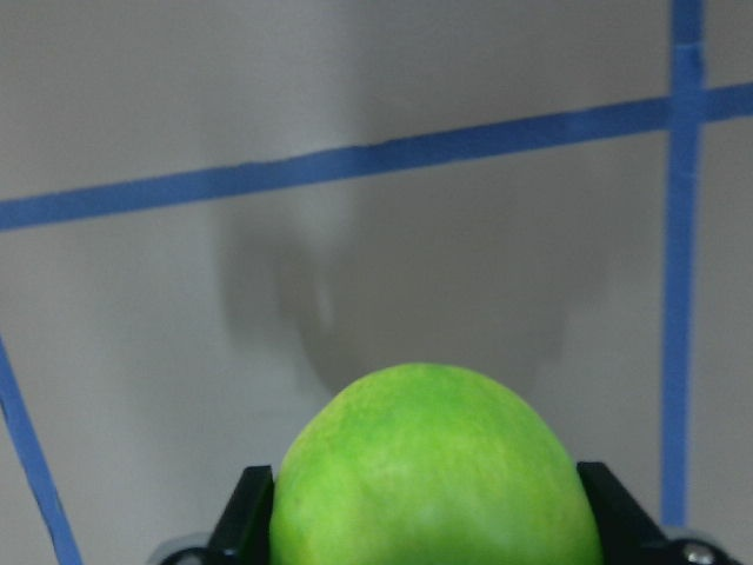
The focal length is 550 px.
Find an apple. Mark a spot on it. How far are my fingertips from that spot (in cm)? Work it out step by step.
Where the fingertips would meet: at (421, 480), depth: about 16.0 cm
Apple: at (427, 465), depth: about 13.1 cm
Ahead = object depth - fingertip depth = 13.1 - 16.0 = -2.9 cm
Right of the fingertips: about -0.1 cm
Down from the fingertips: about -1.4 cm
Straight-line distance = sqrt(ahead^2 + right^2 + down^2) = sqrt((-2.9)^2 + (-0.1)^2 + (-1.4)^2) = 3.2 cm
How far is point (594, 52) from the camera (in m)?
0.18
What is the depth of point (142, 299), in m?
0.21
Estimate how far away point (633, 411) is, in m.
0.22
